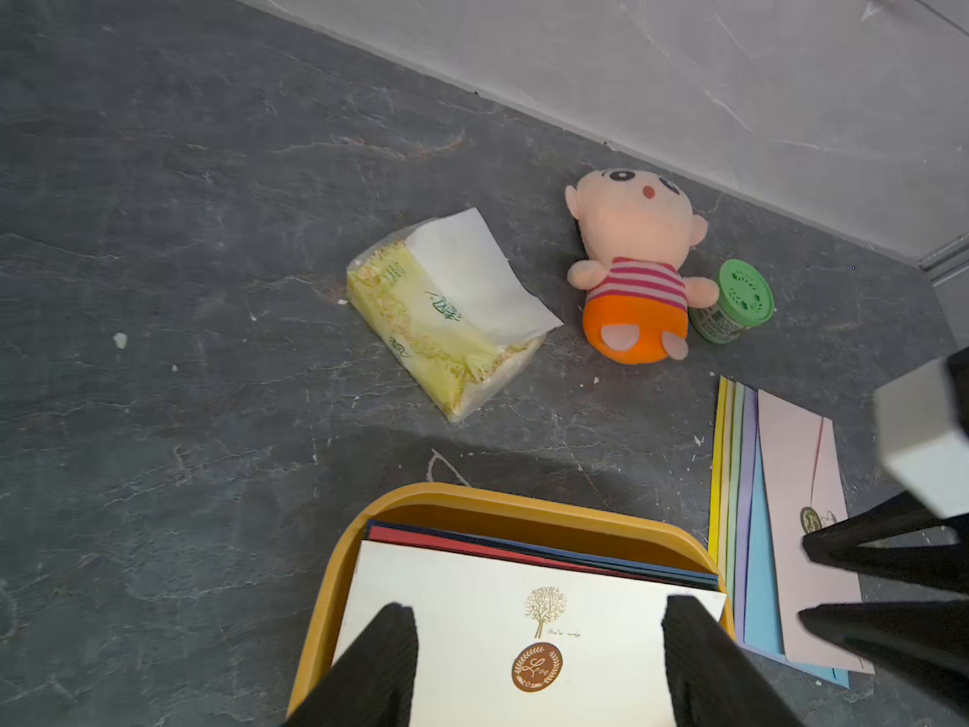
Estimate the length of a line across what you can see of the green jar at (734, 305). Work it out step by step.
Real size ≈ 8.1 cm
Opposite edges: (709, 340), (759, 273)
Size in the image = √((759 − 709)² + (340 − 273)²) = 84 px
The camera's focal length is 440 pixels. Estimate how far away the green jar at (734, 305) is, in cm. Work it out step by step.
Distance = focal length × real size ÷ size in the image = 440 × 8.1 ÷ 84 = 42.4 cm
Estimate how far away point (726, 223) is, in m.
0.561
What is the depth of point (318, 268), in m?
0.340
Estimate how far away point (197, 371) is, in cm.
28.4
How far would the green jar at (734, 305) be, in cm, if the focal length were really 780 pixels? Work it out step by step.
Distance = focal length × real size ÷ size in the image = 780 × 8.1 ÷ 84 = 75.2 cm
